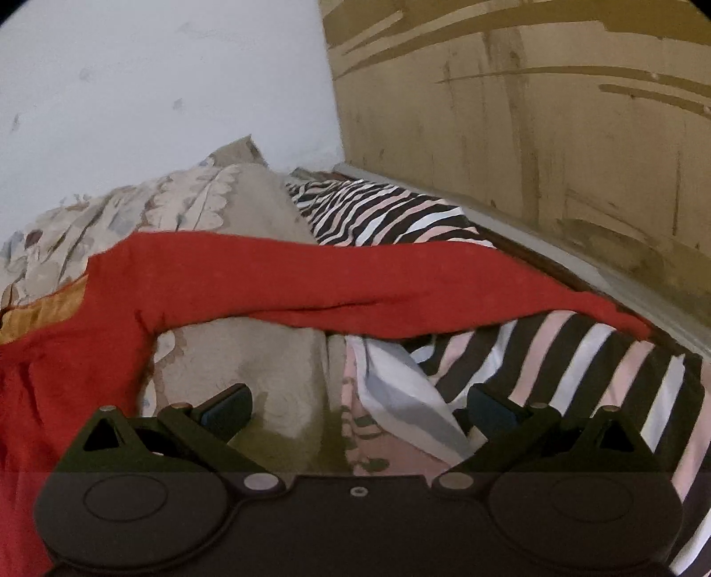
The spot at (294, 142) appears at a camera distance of 117.3 centimetres.
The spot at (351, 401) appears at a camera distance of 18.3 centimetres.
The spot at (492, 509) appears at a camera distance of 4.5 centimetres.
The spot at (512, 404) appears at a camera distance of 10.0 centimetres.
